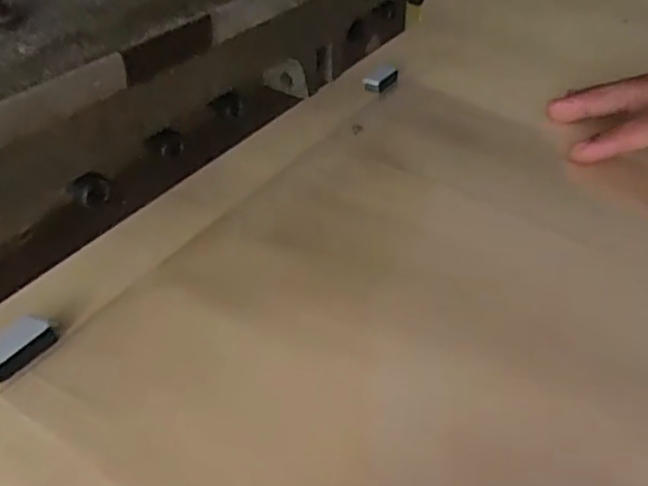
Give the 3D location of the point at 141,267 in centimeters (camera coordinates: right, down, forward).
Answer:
(-7.4, 1.0, 25.2)

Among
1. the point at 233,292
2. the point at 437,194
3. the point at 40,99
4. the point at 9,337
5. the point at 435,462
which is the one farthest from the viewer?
the point at 437,194

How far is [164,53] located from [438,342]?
0.141 metres

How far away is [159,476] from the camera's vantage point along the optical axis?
0.187 m

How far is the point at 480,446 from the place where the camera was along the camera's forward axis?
195mm

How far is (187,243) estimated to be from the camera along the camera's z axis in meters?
0.265

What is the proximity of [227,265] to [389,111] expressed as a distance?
15.1 cm

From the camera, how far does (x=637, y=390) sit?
212mm

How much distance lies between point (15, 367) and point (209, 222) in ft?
0.319

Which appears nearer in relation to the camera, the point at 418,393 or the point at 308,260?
the point at 418,393

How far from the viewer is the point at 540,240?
26.7 cm

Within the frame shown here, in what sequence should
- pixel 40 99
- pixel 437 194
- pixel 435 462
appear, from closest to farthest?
pixel 40 99, pixel 435 462, pixel 437 194

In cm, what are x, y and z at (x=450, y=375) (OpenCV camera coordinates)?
(4.7, 4.9, 21.5)

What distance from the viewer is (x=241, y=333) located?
0.228m

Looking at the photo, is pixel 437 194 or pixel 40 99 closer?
pixel 40 99

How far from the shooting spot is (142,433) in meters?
0.198

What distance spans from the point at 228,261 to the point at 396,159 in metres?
0.113

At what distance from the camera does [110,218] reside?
21.8cm

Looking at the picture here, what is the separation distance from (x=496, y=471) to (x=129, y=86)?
161 millimetres

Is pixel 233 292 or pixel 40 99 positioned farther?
pixel 233 292

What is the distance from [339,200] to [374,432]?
130 millimetres

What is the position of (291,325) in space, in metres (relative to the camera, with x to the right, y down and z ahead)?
(-0.012, 0.032, 0.233)

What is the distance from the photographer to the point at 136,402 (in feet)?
0.679
